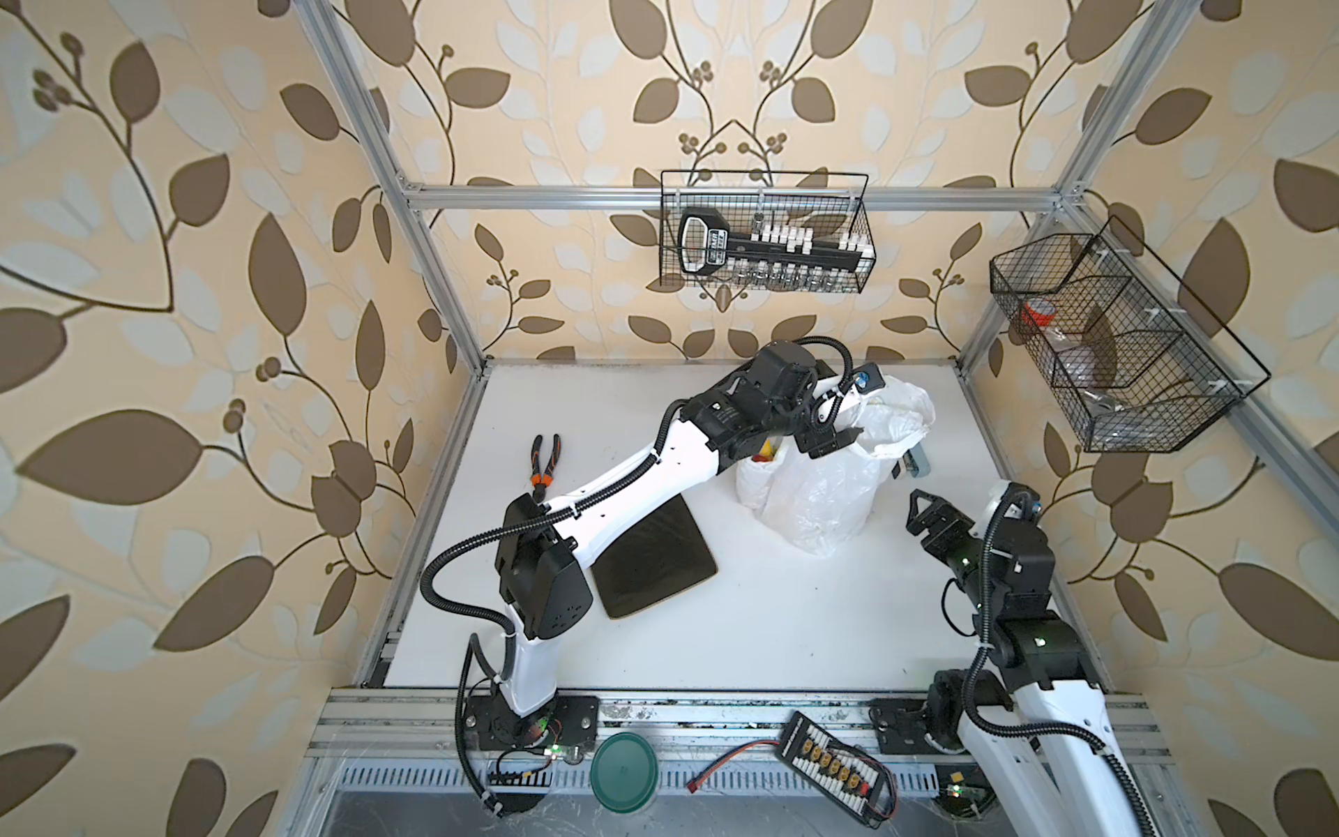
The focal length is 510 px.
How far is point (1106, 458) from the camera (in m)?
0.867
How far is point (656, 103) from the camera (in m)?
0.831
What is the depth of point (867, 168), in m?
0.910
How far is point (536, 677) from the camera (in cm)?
60.3
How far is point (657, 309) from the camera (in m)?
1.143
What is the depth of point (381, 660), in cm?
83.7
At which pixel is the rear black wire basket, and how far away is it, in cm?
(814, 243), 83.0 cm
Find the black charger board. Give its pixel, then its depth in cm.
(850, 780), 69.6 cm
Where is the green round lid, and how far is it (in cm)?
(624, 766), 63.1 cm
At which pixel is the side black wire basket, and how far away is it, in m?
(1134, 366), 0.748 m
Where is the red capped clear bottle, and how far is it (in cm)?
(1039, 311), 89.4 cm
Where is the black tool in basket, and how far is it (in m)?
(706, 247), 0.867 m
